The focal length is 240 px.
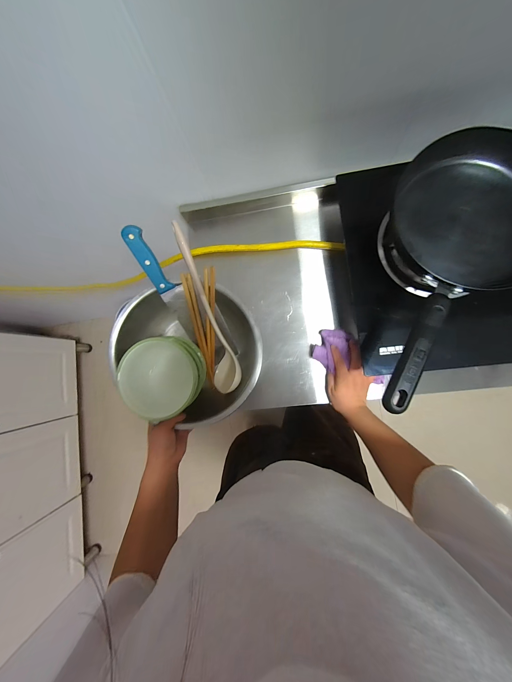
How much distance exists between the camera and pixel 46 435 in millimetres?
1133

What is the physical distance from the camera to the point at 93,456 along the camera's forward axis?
1.49m

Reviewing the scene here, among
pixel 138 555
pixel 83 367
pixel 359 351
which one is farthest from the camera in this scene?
pixel 83 367

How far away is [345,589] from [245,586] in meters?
0.08

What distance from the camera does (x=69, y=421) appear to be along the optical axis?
125.1 centimetres

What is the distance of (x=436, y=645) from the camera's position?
13.8cm

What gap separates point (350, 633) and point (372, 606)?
0.88 inches

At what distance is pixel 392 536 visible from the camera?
7.83 inches

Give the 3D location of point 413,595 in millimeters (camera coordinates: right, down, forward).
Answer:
(105, 169, 158)

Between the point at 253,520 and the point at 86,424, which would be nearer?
the point at 253,520

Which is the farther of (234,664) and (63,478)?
(63,478)

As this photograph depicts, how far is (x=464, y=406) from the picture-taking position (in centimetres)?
137.4

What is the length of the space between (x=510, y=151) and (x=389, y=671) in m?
0.61

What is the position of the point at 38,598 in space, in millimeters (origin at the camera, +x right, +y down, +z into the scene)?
(-922, 1090, 1035)

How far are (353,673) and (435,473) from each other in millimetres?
255

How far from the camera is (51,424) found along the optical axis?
116.0 cm

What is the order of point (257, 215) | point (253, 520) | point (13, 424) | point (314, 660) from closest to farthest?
point (314, 660) < point (253, 520) < point (257, 215) < point (13, 424)

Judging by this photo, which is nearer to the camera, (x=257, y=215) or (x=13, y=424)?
(x=257, y=215)

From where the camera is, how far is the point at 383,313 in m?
0.47

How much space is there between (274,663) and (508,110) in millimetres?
948

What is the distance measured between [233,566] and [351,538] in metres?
0.10

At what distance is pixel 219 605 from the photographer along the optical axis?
7.12 inches

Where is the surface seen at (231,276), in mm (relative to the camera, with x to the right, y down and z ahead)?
(-58, -158, 576)
